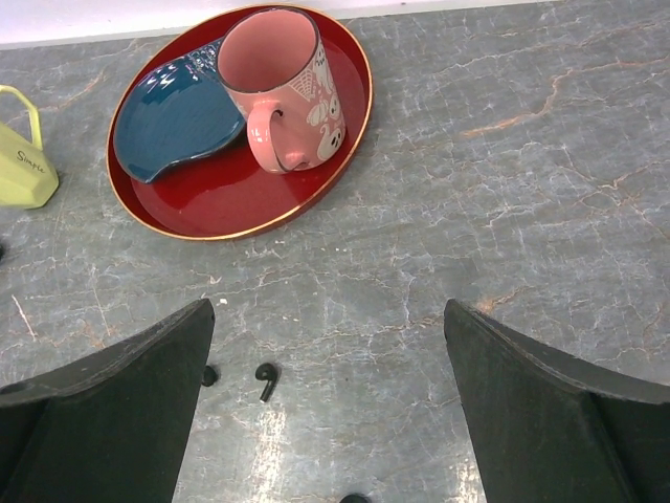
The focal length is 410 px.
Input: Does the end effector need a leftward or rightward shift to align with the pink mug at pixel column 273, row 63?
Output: left
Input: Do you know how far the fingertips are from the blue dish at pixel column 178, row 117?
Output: 38.8 cm
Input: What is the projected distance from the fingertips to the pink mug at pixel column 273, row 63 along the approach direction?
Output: 26.5 cm
